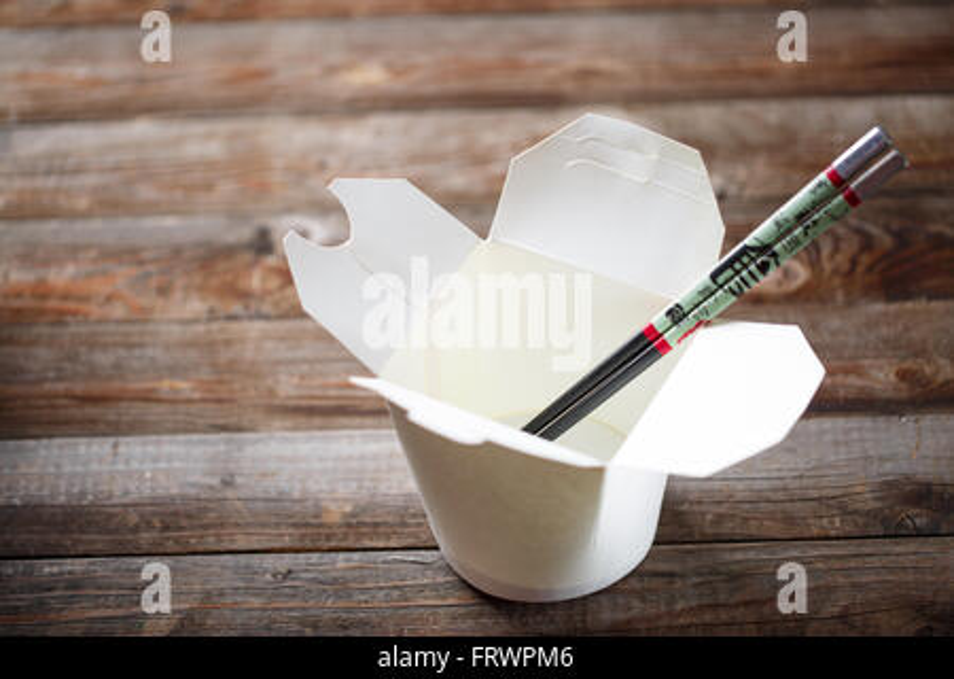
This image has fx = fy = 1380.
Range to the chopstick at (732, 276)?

0.436m

